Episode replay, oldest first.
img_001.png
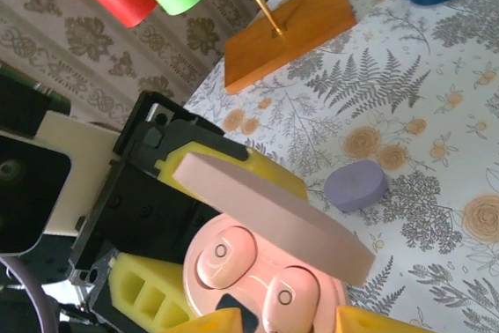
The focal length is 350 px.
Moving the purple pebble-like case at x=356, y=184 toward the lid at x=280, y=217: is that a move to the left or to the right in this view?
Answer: left
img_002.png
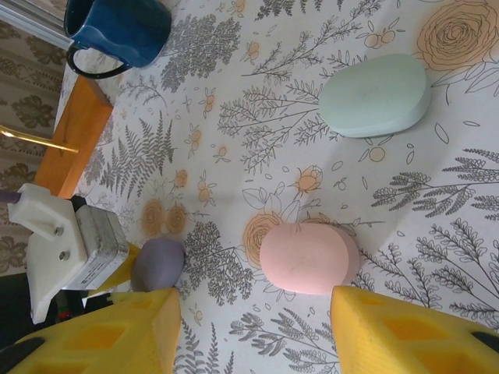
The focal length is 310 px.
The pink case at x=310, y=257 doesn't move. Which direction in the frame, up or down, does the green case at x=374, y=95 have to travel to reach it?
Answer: down
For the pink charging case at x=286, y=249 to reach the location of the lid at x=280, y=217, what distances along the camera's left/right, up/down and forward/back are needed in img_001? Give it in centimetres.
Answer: left 0.1 cm, up 0.7 cm, forward 0.1 cm
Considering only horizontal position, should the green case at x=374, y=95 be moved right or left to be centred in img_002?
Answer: left
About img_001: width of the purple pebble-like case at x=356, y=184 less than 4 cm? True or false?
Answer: false
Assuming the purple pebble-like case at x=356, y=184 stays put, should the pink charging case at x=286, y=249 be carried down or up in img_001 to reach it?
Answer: up
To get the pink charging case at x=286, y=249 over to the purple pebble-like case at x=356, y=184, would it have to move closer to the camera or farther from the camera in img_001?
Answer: farther
